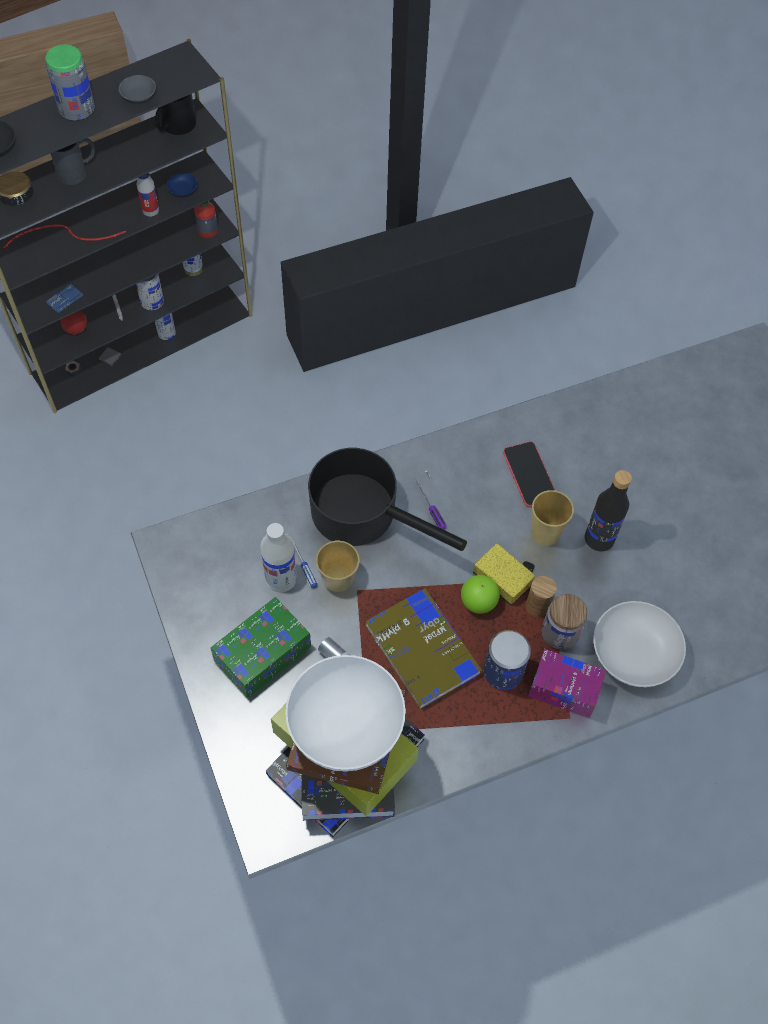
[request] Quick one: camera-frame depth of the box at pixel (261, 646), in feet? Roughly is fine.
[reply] 7
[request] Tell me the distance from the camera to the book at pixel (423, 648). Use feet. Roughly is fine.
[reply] 7
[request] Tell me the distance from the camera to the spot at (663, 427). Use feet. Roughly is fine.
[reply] 8
